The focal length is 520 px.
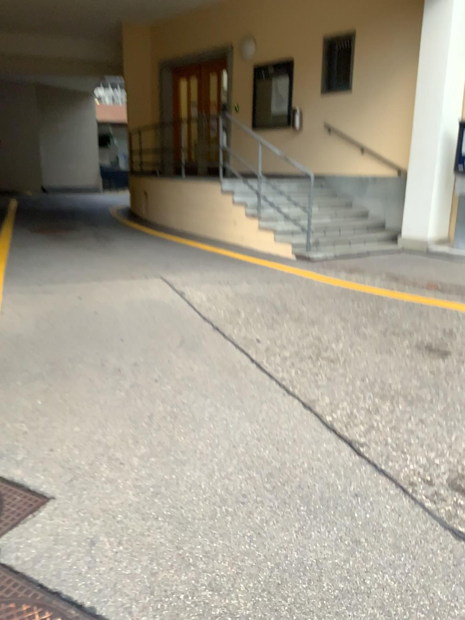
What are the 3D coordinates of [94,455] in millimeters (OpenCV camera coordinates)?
(-636, 706, 2398)

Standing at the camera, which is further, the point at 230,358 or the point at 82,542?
the point at 230,358

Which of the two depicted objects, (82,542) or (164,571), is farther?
(82,542)

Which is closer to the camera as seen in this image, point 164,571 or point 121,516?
point 164,571

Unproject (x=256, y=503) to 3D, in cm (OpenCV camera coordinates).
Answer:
(10, 82, 211)

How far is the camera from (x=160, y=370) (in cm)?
329

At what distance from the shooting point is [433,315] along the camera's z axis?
457 cm

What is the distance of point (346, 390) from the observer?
3096 millimetres

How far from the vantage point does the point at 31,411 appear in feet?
9.12

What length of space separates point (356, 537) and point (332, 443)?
0.65m

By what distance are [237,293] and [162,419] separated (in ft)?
7.43

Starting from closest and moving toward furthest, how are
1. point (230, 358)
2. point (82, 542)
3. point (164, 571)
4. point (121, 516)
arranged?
point (164, 571)
point (82, 542)
point (121, 516)
point (230, 358)

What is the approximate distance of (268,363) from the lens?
3.44m

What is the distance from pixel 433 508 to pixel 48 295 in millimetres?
3621

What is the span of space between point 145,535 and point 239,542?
35cm

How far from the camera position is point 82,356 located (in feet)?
11.5

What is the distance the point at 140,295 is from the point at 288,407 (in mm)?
2213

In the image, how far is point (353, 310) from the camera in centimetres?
460

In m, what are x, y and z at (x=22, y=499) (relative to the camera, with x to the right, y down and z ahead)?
(-0.85, 0.80, 2.11)

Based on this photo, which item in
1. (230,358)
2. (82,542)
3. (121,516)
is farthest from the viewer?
(230,358)

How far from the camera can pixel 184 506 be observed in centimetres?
208

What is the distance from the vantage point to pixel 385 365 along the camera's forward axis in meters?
3.45

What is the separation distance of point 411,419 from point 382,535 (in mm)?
967
